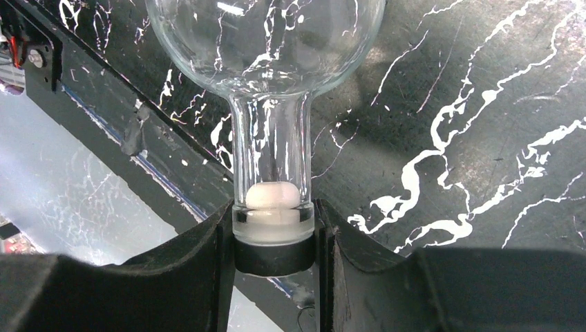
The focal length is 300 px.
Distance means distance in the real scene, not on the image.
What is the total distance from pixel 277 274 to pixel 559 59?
17.6cm

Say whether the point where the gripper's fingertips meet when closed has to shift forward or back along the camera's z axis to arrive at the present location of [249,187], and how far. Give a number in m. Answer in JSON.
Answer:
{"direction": "back", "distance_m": 0.030}

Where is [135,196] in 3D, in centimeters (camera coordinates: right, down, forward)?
(-19.6, 3.3, 36.8)

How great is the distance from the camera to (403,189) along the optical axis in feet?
0.705

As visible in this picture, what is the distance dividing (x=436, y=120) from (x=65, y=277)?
0.198 m

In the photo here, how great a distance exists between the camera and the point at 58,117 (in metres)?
0.376

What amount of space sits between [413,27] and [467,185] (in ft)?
0.346

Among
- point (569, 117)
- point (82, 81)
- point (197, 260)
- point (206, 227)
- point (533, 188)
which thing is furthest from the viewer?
point (82, 81)

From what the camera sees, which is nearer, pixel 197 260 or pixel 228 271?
pixel 197 260

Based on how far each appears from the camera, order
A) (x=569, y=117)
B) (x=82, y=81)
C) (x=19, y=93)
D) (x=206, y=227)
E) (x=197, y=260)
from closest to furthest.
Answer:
(x=197, y=260), (x=206, y=227), (x=569, y=117), (x=82, y=81), (x=19, y=93)

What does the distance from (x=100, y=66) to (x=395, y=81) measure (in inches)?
11.74

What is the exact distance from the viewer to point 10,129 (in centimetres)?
45.0

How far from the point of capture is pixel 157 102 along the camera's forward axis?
0.945 feet

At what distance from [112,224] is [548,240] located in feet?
1.582

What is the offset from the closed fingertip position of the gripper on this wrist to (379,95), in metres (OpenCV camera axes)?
(0.064, -0.066, 0.048)

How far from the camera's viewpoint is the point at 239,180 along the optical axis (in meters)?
0.124

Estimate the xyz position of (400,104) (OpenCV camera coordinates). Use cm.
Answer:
(6.9, -4.2, 19.4)

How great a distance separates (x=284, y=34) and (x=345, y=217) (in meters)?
0.171

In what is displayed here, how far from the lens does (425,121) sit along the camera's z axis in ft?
0.627

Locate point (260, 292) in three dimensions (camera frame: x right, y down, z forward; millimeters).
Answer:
(-36, 136, 332)

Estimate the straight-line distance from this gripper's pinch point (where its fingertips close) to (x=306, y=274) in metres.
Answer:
0.168

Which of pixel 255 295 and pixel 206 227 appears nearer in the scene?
pixel 206 227

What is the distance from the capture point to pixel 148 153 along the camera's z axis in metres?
0.327

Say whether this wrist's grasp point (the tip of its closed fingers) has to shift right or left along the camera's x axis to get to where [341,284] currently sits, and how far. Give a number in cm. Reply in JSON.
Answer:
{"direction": "right", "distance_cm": 1.8}

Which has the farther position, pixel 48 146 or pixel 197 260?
pixel 48 146

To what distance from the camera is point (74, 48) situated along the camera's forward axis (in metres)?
0.318

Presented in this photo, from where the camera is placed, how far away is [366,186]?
0.227m
